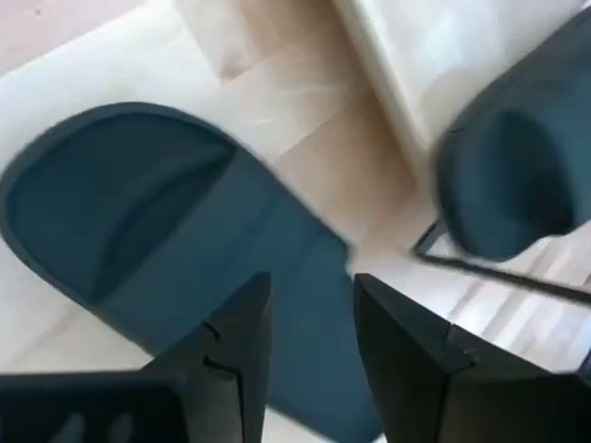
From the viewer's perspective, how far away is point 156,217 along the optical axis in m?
0.17

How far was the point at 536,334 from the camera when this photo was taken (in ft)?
1.30

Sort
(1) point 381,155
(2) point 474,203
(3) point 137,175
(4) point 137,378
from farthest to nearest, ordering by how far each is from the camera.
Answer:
(1) point 381,155 > (2) point 474,203 > (3) point 137,175 > (4) point 137,378

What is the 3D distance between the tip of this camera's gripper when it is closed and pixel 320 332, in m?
0.11

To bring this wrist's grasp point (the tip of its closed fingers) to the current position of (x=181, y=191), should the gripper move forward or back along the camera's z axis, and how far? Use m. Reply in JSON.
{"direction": "forward", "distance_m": 0.062}

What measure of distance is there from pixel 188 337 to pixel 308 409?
0.17m

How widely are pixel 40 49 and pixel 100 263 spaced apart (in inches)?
3.42

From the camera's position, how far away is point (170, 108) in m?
0.17

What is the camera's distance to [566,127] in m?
0.20

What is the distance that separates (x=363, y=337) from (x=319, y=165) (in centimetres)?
14.6

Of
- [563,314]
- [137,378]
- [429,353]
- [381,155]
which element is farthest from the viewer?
[563,314]

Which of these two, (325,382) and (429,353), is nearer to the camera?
(429,353)

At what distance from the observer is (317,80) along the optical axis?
0.734 feet

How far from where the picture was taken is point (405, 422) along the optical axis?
0.250 feet

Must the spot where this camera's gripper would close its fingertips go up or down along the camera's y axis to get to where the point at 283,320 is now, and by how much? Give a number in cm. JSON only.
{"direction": "down", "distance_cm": 3.0}

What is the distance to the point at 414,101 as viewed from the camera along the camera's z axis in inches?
8.32

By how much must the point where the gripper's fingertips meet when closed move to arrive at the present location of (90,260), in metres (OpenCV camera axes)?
(-0.089, -0.004, 0.048)

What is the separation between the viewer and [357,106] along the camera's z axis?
0.792 ft

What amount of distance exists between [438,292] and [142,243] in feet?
0.74

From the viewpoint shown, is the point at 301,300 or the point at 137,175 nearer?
the point at 137,175

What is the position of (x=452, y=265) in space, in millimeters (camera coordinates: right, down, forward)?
(117, 33, 302)

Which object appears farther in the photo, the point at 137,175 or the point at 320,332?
the point at 320,332

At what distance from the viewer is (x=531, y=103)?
204 mm

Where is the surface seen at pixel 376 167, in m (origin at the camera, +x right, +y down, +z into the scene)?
(0.051, -0.034, 0.255)

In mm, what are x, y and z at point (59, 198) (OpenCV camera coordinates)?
(-93, -9, 152)

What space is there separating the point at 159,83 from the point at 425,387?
16.5cm

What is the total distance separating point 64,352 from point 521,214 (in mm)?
239
